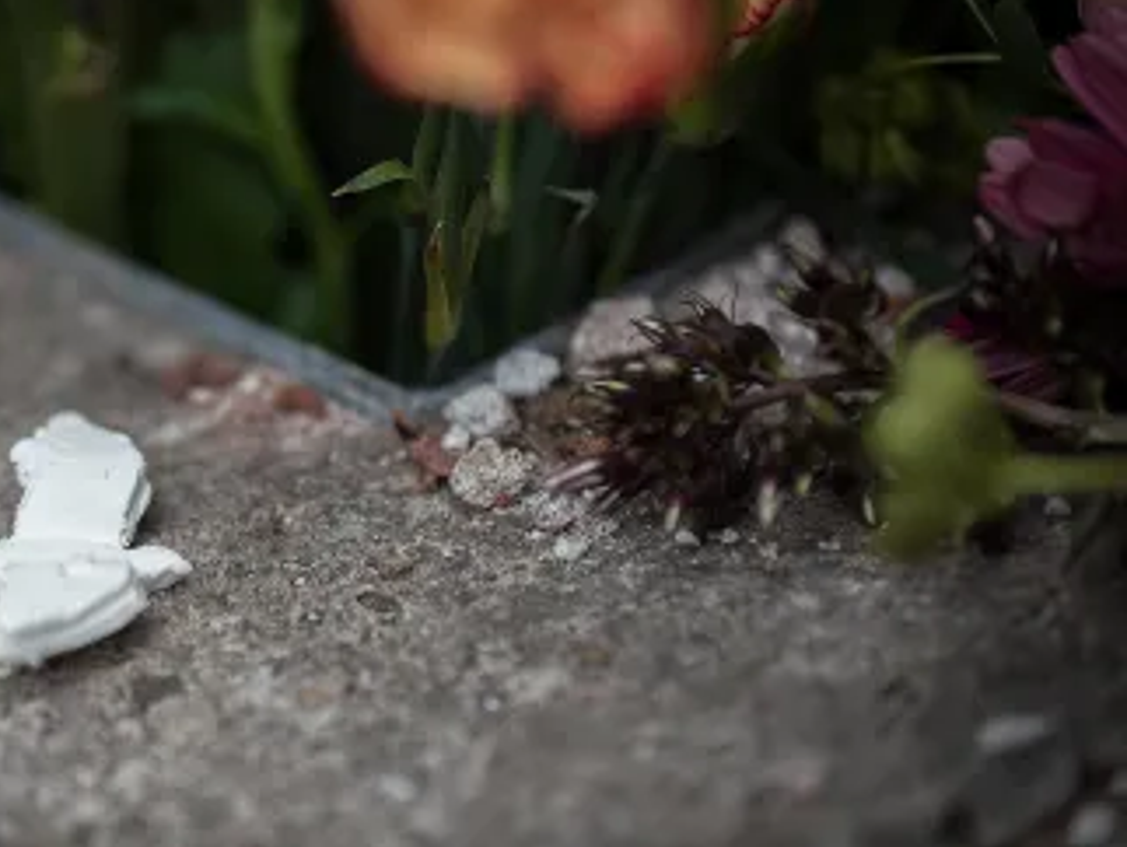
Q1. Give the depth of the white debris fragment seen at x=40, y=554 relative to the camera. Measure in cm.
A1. 50.2 centimetres

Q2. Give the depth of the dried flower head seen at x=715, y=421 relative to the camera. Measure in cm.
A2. 48.7 centimetres

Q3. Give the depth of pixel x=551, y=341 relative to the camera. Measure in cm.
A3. 56.4 centimetres

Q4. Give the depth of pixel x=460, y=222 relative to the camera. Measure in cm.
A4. 53.0 centimetres

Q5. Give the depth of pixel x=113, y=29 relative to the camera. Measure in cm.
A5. 63.4 centimetres

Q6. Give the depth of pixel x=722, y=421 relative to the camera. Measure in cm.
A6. 49.0 centimetres

